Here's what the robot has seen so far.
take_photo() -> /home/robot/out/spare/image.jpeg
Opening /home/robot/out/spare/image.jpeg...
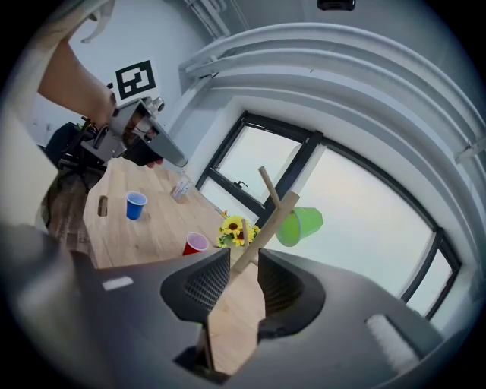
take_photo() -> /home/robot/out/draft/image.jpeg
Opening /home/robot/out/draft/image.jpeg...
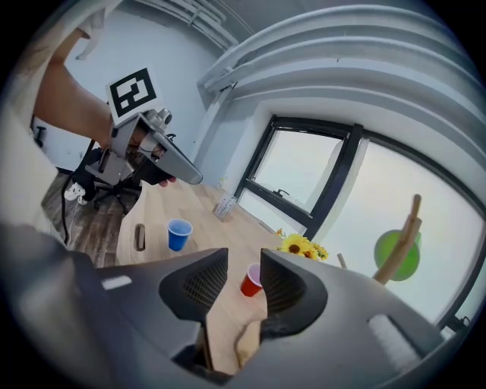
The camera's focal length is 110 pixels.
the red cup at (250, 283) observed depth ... 236 millimetres
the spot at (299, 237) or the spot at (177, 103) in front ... The spot at (299, 237)
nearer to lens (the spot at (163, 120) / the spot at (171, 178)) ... The spot at (163, 120)
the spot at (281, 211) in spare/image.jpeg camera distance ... 159 millimetres
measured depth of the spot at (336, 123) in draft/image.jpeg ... 754 millimetres
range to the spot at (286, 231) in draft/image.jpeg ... 986 millimetres
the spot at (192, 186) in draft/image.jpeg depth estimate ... 878 millimetres
